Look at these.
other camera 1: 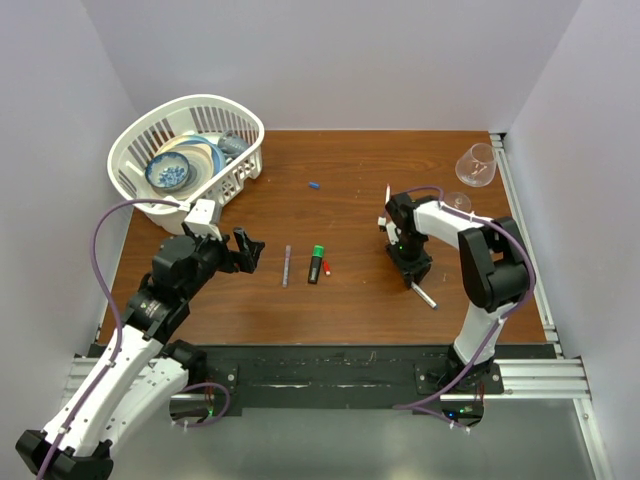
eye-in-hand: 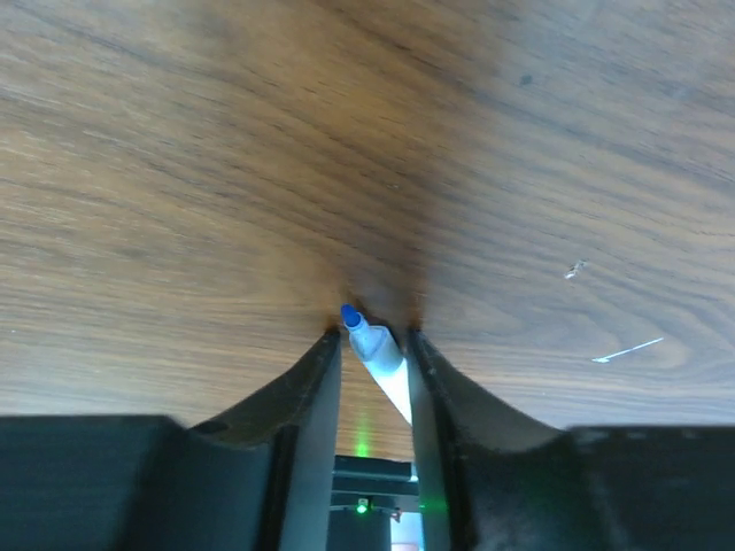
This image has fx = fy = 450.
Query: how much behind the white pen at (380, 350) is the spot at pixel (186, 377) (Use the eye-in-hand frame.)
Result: 3.3 cm.
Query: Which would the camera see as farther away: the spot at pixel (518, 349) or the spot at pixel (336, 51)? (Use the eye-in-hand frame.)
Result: The spot at pixel (518, 349).
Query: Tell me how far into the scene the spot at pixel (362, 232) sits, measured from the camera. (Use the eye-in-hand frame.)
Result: 10.5 cm.
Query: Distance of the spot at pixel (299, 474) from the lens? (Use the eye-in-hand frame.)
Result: 6.7 cm.
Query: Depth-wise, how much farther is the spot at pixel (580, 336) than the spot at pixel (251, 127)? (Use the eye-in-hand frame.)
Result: 7.1 cm.
